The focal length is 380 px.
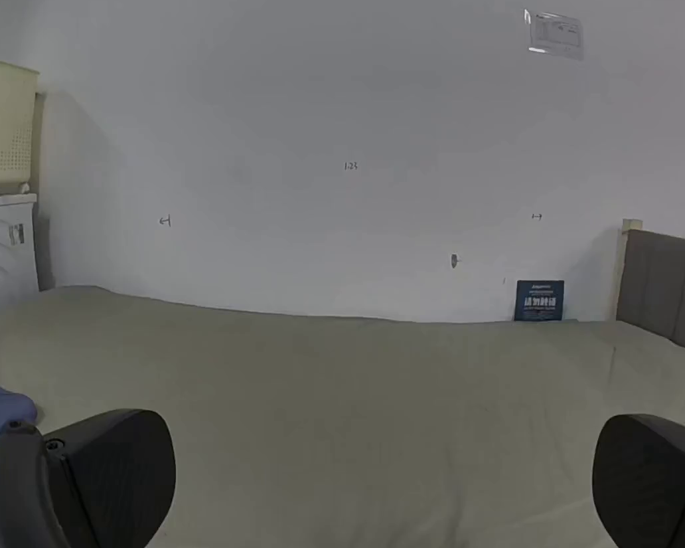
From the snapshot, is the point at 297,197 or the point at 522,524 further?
the point at 297,197

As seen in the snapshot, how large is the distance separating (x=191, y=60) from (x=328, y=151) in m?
0.597

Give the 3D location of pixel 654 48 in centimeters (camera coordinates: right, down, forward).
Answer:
(114.3, -81.2, 88.5)

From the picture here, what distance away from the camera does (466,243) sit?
1134 millimetres

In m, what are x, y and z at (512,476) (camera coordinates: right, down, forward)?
(0.230, 0.295, 0.454)

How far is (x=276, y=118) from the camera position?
1.112m

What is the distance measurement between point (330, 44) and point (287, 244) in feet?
2.146

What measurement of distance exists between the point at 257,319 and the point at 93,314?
51.8 centimetres

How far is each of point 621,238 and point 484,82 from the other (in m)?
0.707

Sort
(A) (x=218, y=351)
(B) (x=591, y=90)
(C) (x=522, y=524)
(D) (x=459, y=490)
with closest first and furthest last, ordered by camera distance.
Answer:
(C) (x=522, y=524), (D) (x=459, y=490), (A) (x=218, y=351), (B) (x=591, y=90)

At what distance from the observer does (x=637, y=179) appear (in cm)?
101.2

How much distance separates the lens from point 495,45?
98.2 cm

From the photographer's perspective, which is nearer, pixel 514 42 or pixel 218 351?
pixel 218 351

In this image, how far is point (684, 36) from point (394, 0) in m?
1.189

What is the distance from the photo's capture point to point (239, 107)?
111.7cm

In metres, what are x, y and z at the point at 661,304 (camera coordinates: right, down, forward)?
(0.867, 0.112, 0.788)

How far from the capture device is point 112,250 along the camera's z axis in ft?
4.189

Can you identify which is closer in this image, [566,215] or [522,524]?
[522,524]

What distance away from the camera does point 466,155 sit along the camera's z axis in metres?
1.075

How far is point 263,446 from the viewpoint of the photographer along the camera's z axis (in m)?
0.544

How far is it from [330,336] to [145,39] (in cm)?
123.1

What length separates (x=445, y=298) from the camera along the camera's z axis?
1178 millimetres

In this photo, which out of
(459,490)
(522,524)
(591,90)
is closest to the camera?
(522,524)
